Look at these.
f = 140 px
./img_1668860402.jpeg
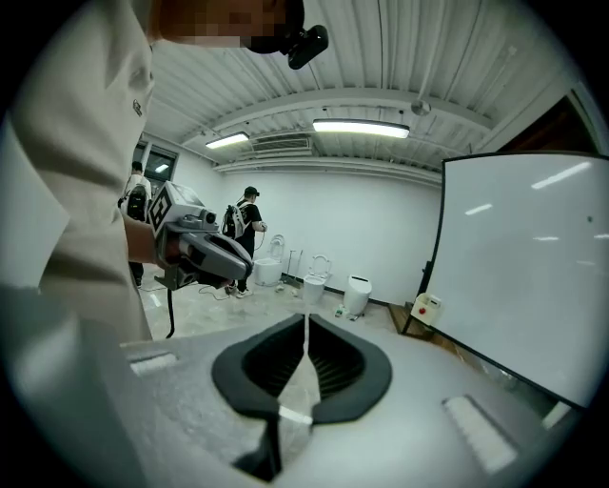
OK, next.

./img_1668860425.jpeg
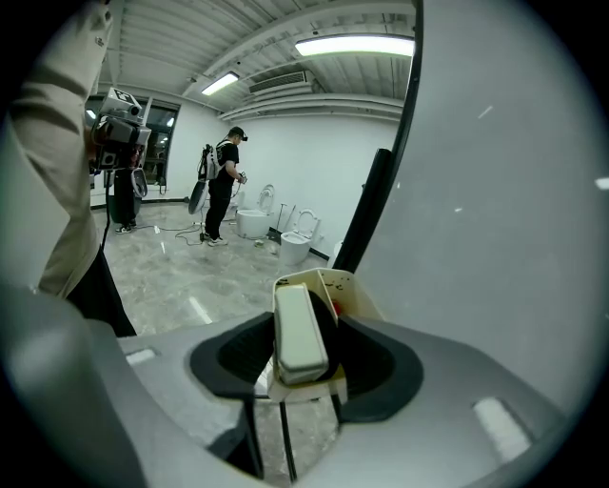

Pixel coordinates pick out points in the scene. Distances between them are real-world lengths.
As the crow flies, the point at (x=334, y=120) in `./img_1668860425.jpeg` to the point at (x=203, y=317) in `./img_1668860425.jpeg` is 3.20 metres.
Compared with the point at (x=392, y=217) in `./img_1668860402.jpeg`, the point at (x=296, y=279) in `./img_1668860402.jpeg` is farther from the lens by 0.65 metres.
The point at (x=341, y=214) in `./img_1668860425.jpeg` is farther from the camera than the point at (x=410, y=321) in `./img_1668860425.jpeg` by 2.22 metres.
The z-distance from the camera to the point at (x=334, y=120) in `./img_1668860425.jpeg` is 2.01 metres.
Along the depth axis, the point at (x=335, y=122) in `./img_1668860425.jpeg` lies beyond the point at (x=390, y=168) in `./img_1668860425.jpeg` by 1.86 metres.
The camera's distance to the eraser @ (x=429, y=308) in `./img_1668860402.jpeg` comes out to 0.49 metres.
